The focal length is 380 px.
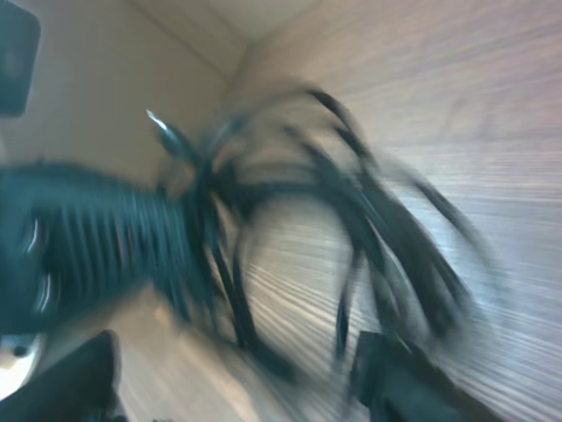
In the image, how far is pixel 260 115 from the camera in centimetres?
68.5

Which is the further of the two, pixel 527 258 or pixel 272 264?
pixel 272 264

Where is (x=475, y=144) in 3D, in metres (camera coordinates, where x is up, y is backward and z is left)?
(0.056, -0.337, -0.164)

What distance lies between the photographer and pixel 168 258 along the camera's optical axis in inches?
5.22

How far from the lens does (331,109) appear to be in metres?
0.523

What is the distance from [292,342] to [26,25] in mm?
338

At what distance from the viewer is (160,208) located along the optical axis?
0.425ft

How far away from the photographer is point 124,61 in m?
0.771

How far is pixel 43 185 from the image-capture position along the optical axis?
4.63 inches

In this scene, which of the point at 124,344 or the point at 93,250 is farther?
the point at 124,344

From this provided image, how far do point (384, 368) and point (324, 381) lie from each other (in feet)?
0.905

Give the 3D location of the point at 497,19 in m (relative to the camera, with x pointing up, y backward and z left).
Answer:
(0.184, -0.384, -0.206)

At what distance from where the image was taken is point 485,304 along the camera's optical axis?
0.899 feet

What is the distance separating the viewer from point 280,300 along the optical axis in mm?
424

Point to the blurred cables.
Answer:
(345, 220)

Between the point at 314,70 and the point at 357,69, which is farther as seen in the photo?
the point at 314,70

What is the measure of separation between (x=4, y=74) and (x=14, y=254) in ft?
0.227

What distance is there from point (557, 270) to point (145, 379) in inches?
21.20
